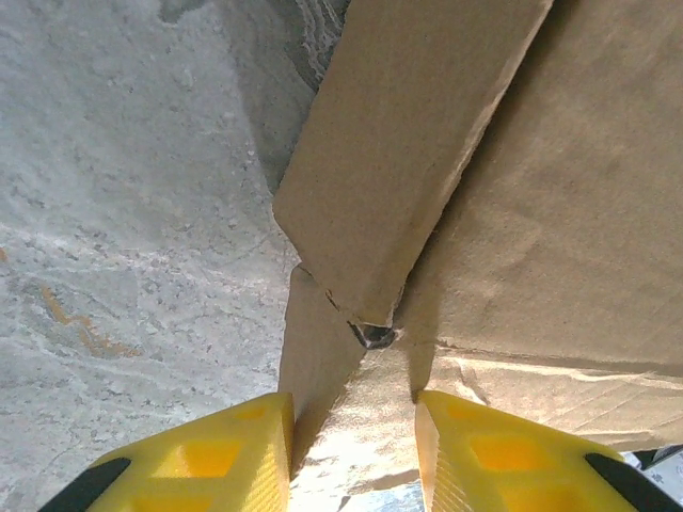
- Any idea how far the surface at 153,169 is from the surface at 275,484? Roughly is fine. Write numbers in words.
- seventy-two millimetres
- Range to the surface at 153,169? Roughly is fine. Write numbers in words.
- ninety-six millimetres
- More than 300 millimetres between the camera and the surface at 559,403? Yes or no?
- no
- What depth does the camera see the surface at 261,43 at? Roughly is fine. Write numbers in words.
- ninety-two millimetres
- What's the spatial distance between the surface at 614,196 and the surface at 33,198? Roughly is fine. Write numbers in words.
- one hundred twenty-one millimetres
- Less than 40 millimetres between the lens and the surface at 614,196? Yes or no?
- no
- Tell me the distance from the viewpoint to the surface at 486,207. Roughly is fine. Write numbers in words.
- seventy-one millimetres
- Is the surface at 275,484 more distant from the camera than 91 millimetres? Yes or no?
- no
